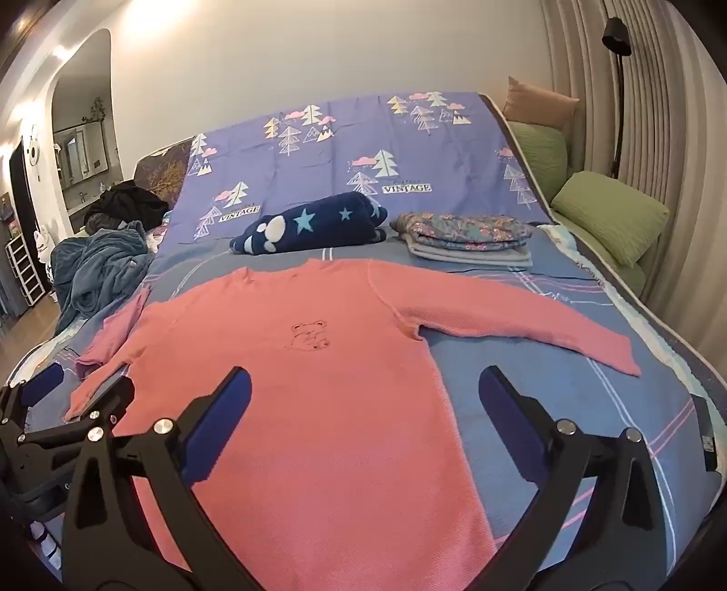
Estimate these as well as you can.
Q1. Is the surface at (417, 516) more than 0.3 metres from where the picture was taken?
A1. No.

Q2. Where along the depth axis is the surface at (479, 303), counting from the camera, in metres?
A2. ~0.333 metres.

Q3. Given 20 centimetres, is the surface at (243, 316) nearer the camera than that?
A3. No.

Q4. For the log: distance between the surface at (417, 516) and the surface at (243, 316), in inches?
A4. ~12.7 inches.

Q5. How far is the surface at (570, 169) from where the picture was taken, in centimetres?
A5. ~107.5 centimetres.

